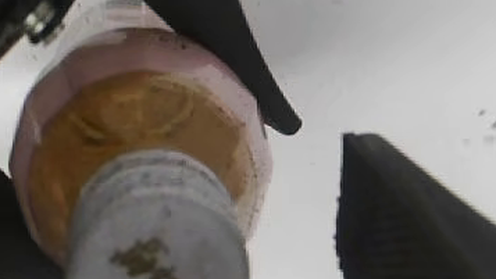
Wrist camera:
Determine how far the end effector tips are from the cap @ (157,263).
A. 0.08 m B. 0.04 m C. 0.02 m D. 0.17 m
C
